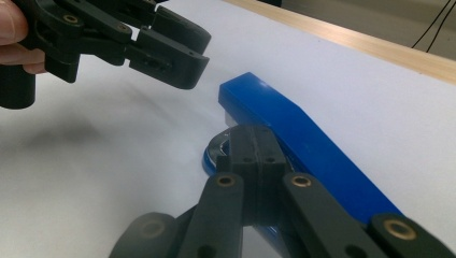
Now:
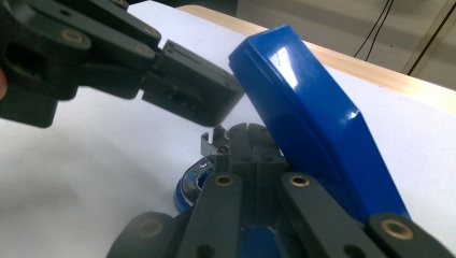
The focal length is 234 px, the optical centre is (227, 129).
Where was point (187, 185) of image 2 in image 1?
[213, 150]
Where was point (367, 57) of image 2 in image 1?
[429, 47]
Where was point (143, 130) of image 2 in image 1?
[181, 106]
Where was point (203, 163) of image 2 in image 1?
[228, 133]
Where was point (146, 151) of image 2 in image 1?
[182, 123]
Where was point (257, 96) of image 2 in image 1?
moved
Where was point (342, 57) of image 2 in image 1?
[385, 44]
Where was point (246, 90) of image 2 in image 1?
moved
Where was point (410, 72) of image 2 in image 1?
out of view
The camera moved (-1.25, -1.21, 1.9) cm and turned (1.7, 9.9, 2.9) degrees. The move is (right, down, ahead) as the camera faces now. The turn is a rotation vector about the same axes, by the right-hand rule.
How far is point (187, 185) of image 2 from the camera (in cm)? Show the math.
In image 1: (213, 150)
Lens distortion: small
Corrected for the turn = (213, 150) rotated by (-1.7, -9.9, -2.9) degrees = (173, 159)
Shift in y = 159 - 185 = -26 px
Pixels from centre = 159 - 129 = 30 px
Depth = (focal length * move down - pixels from centre * move ahead) / shift = (234 * (-1.21) - 30 * 1.9) / (-26) = (-283.14 - 57) / (-26) = -340.14 / (-26) = 13.1 cm
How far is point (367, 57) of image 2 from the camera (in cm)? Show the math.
In image 1: (429, 47)
Lens distortion: small
Corrected for the turn = (429, 47) rotated by (-1.7, -9.9, -2.9) degrees = (362, 56)
Shift in x = 362 - 367 = -5 px, too small to triangulate
Depth by eye ~ 119.5 cm
